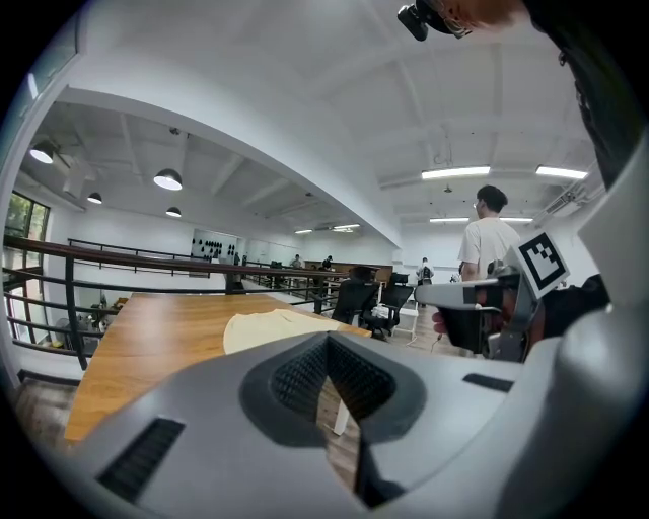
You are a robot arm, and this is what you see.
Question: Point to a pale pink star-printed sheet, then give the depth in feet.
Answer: I'd need a view that shows the pale pink star-printed sheet, and this one doesn't.

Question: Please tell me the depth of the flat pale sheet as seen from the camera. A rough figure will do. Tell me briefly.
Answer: The camera is 2 feet from the flat pale sheet.

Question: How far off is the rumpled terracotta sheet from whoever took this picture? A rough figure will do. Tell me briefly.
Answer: This photo doesn't show any rumpled terracotta sheet.

